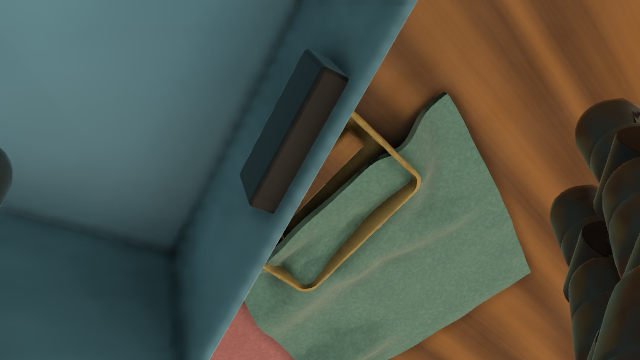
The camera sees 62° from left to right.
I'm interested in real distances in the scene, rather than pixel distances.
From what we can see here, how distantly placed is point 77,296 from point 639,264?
229mm

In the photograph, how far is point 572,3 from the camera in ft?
1.11

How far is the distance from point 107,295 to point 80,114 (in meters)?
0.09

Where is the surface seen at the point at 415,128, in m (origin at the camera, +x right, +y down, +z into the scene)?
(0.060, -0.032, 0.333)

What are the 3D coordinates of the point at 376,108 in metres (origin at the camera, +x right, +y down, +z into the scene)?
(0.036, -0.045, 0.333)

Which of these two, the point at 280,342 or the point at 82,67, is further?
the point at 280,342

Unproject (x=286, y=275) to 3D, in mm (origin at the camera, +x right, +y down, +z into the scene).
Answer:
(-22, 63, 347)

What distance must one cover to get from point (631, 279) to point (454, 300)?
38.2 centimetres

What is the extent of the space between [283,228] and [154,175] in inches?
4.31

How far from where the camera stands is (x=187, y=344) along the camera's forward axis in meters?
0.24

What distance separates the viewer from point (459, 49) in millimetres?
330

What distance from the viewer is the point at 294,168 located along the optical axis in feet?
0.65

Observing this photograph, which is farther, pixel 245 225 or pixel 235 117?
pixel 235 117

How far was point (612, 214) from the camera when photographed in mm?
92

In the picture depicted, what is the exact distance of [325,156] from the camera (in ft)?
0.62

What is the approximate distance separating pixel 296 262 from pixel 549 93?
0.686ft

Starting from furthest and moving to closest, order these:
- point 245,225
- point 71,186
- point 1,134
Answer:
point 71,186, point 1,134, point 245,225

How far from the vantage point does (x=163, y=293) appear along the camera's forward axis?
27.0 cm

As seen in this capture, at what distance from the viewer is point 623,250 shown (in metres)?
0.08

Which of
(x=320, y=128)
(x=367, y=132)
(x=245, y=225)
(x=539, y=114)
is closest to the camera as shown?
(x=320, y=128)

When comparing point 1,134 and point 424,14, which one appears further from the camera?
point 424,14

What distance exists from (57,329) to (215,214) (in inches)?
3.34

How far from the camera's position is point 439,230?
38.5 centimetres
